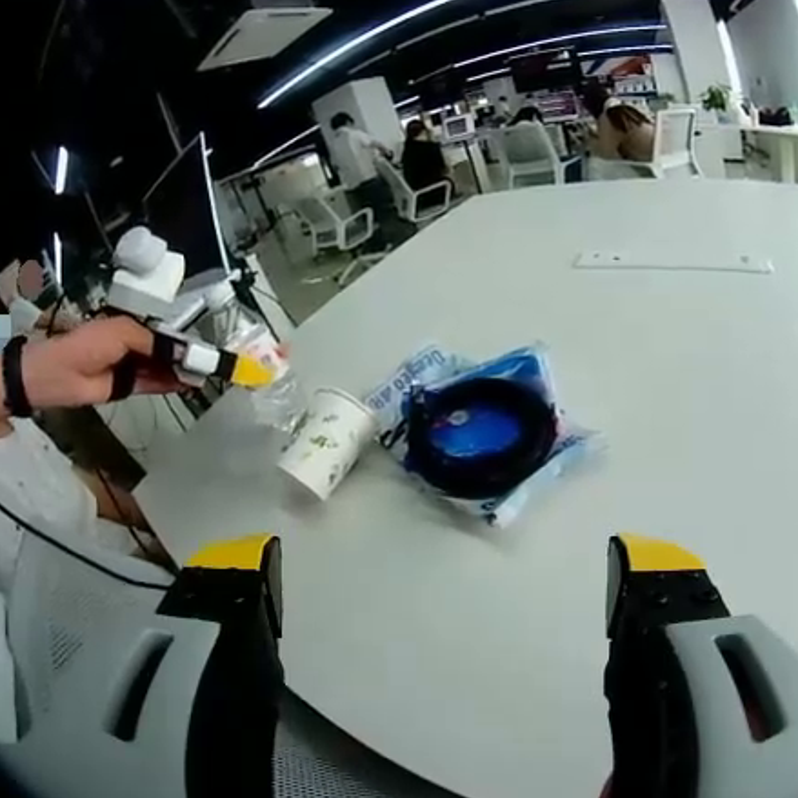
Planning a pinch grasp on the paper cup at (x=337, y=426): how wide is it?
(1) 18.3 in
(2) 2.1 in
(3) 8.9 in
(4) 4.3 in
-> 2
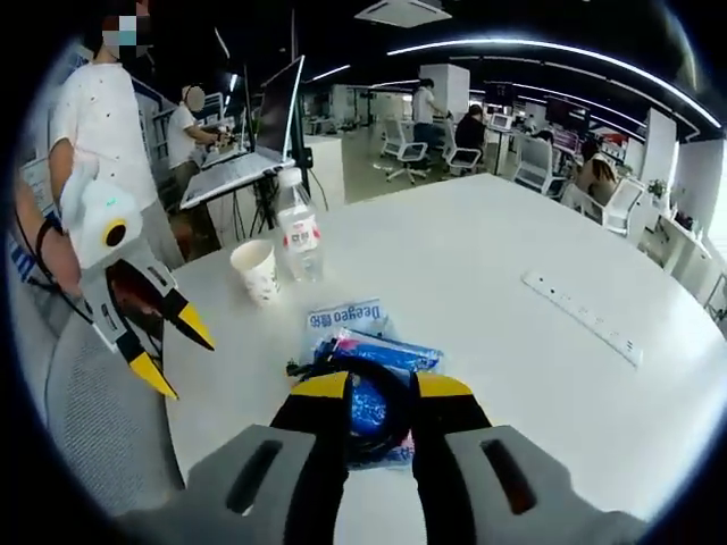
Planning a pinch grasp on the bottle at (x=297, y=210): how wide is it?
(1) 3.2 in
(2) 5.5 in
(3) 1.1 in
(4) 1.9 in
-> 4
